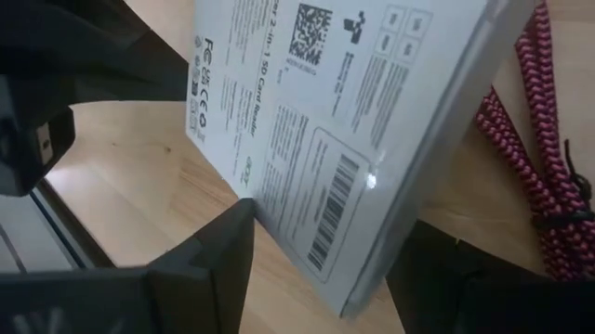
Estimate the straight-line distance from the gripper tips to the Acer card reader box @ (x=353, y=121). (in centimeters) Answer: about 4.9 centimeters
